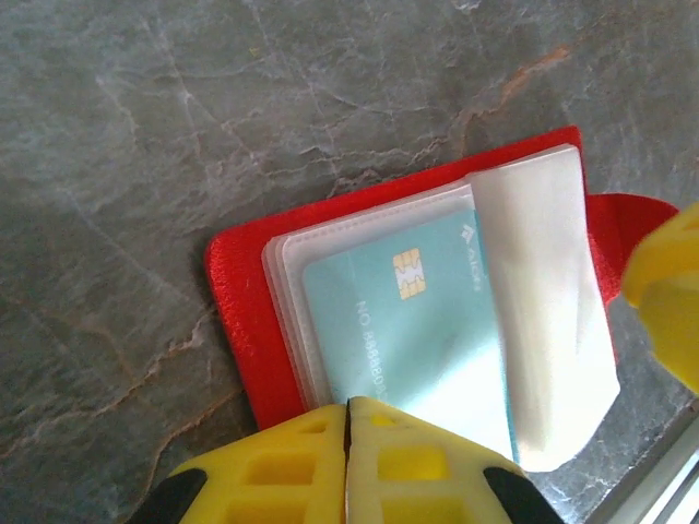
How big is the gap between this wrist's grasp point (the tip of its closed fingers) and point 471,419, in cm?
4.2

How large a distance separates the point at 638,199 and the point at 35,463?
202mm

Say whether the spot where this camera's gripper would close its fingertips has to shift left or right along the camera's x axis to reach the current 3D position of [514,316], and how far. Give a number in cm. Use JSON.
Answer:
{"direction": "right", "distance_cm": 4.9}

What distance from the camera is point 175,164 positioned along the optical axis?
0.269 feet

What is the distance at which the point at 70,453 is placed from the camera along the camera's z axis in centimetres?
7.2

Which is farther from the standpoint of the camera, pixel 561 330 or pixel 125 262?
pixel 561 330

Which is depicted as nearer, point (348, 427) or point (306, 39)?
point (348, 427)

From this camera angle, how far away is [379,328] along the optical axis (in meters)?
0.099

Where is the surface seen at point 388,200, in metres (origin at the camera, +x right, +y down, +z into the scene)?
(0.011, -0.016, 0.108)

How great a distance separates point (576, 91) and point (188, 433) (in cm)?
18.5

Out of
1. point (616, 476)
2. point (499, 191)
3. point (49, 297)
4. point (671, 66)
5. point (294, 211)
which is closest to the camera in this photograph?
point (49, 297)

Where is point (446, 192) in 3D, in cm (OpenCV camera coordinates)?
(2.7, -1.8, 11.2)

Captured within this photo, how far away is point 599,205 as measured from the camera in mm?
174

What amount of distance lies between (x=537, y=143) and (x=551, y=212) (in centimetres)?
3.0

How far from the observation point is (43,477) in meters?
0.070

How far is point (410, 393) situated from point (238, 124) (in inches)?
2.88

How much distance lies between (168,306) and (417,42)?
0.097 m

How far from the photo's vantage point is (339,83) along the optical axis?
10.4 centimetres

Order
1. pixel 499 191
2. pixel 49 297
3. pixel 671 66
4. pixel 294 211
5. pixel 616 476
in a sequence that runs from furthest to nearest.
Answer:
1. pixel 671 66
2. pixel 616 476
3. pixel 499 191
4. pixel 294 211
5. pixel 49 297

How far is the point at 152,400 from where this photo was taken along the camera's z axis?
0.080 meters

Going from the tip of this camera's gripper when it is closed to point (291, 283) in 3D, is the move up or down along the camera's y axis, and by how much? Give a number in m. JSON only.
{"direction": "up", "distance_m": 0.031}

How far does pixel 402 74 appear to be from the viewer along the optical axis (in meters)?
0.117

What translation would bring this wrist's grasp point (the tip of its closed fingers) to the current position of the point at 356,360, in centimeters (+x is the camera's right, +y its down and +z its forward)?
(0.2, -1.3, 0.2)

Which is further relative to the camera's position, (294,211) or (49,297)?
(294,211)

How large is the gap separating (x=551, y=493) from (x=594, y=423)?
3.5 cm

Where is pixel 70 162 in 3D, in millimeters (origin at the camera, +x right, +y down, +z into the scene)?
(-46, -17, 72)

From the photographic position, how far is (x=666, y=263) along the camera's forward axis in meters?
0.091
